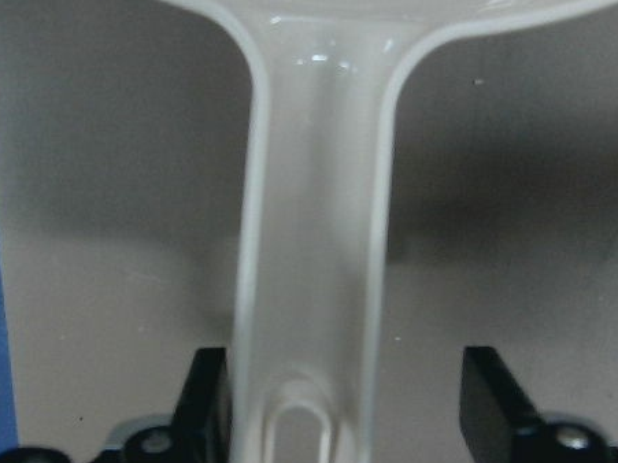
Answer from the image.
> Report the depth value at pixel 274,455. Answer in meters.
0.233
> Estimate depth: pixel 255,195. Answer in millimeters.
145
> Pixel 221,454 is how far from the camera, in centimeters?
13.8
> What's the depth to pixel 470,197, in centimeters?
20.8
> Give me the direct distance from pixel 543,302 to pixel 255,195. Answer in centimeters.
12.1
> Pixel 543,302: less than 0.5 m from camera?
yes
